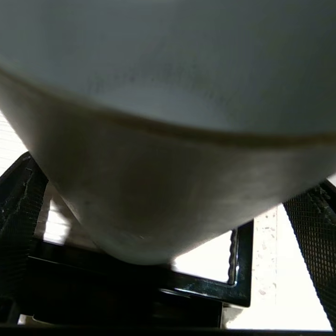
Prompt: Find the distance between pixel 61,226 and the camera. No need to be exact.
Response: The camera is 127 mm from pixel 61,226.

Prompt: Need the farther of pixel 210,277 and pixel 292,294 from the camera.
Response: Looks like pixel 292,294.

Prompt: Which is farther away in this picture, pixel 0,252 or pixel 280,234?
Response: Pixel 280,234, by depth.

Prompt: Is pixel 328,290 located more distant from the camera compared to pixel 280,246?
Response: no

